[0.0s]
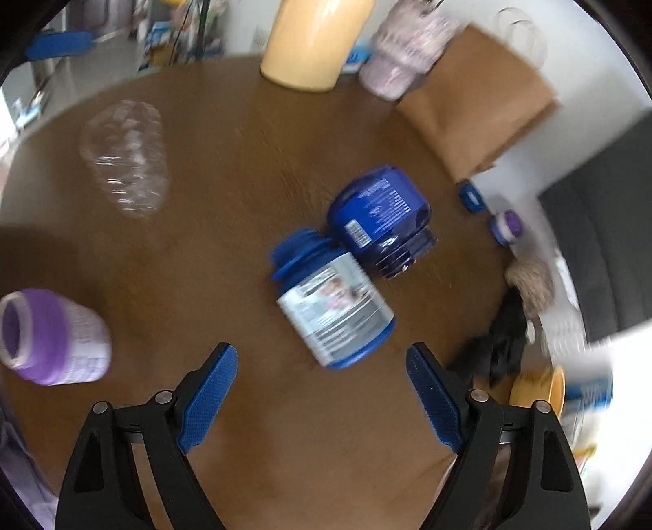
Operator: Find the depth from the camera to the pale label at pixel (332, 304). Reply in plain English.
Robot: Relative to the camera, the pale label at pixel (332, 304) sits at a depth of 6.3 inches.
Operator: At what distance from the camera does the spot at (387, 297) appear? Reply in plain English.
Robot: The spot at (387, 297) appears at a camera distance of 9.5 inches.
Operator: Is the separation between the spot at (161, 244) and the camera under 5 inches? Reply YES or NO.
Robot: NO.
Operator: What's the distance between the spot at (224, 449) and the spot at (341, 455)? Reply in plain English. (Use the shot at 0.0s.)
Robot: The segment joining the spot at (224, 449) and the spot at (341, 455) has a length of 3.9 inches.
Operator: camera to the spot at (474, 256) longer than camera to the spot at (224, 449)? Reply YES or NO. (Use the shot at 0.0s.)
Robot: YES.
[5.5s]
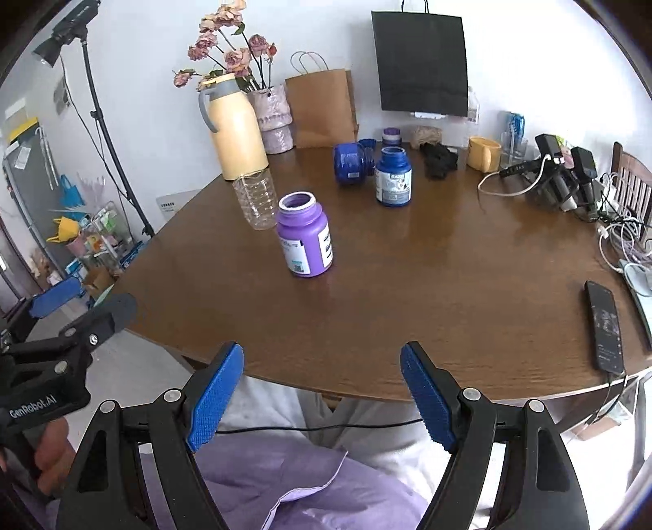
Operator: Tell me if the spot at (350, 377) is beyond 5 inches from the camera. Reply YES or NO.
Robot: YES.
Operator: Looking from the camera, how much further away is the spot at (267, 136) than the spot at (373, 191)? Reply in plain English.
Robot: The depth of the spot at (267, 136) exceeds that of the spot at (373, 191) by 10.1 inches.
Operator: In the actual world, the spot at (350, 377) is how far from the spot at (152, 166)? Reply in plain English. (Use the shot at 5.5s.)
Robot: The spot at (152, 166) lies at a distance from the spot at (350, 377) of about 55.5 inches.
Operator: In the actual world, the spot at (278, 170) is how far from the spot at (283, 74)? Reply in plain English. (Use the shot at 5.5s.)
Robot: The segment joining the spot at (278, 170) and the spot at (283, 74) has a length of 14.3 inches.
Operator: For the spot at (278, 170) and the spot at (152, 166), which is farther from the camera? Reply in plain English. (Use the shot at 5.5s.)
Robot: Seen from the camera, of the spot at (278, 170) and the spot at (152, 166) the further one is the spot at (152, 166).
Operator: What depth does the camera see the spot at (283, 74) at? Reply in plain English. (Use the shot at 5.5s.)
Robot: The depth of the spot at (283, 74) is 23.9 inches.
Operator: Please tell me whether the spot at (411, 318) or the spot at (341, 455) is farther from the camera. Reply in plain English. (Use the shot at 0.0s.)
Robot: Of the spot at (411, 318) and the spot at (341, 455), the one sitting further away is the spot at (411, 318).
